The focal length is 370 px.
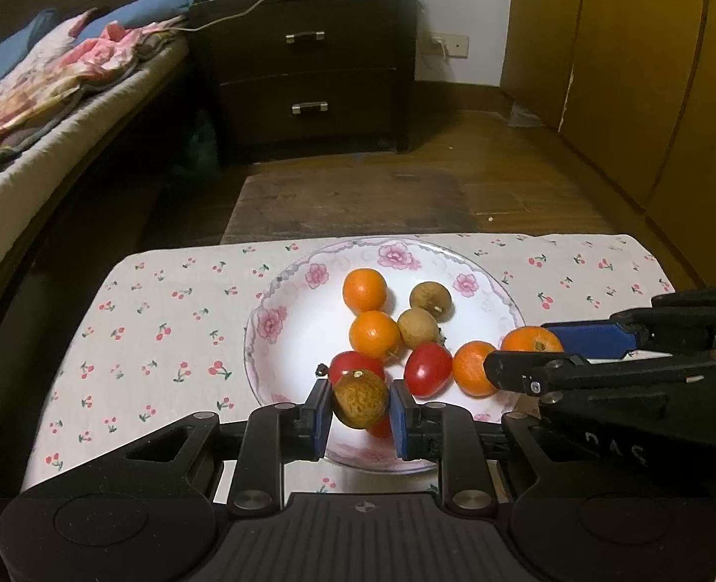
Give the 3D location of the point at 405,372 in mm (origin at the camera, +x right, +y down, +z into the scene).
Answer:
(29, 50, 225)

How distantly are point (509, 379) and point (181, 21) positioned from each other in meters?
0.983

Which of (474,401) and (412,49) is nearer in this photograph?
(474,401)

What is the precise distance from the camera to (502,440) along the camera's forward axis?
0.293 feet

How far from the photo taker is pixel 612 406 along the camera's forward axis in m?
0.079

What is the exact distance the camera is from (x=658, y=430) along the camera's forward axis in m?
0.058

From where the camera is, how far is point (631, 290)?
29.2 cm

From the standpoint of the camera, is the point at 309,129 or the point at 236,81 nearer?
the point at 236,81

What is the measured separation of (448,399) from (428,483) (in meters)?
0.056

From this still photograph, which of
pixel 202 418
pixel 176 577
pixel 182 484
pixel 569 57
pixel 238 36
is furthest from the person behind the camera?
pixel 569 57

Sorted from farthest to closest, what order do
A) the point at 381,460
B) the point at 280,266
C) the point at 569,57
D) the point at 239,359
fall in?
the point at 569,57
the point at 280,266
the point at 239,359
the point at 381,460

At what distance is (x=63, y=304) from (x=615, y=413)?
0.448 metres

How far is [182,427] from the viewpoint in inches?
3.44

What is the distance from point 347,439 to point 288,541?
162 mm

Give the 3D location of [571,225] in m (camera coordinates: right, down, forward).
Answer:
(0.529, -0.167, 0.810)

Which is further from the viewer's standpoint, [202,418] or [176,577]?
[202,418]

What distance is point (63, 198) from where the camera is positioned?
0.322 metres

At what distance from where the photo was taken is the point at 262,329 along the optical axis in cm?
24.4

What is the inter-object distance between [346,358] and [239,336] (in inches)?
3.88

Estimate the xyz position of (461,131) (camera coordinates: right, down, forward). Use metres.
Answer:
(0.349, -0.549, 1.162)

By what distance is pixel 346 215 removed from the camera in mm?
397

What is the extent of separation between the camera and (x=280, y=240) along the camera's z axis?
13.79 inches

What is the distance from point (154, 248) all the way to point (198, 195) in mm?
304
